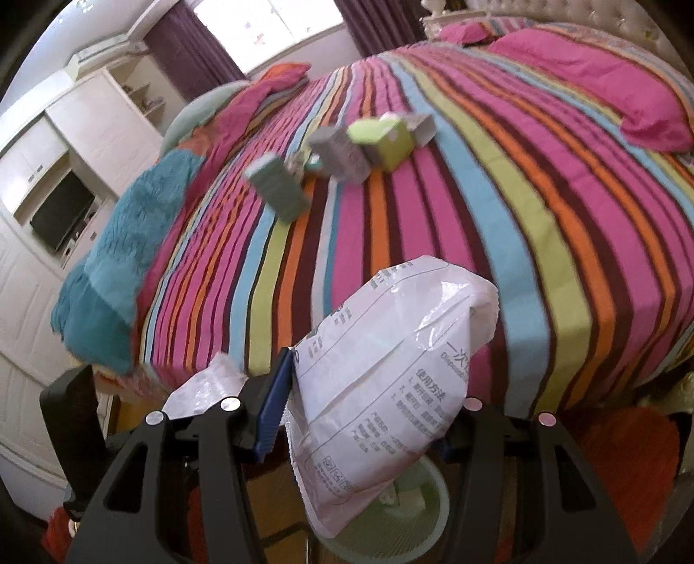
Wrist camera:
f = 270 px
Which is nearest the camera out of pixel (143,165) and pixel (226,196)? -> pixel (226,196)
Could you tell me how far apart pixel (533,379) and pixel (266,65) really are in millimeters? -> 3250
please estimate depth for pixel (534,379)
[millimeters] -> 156
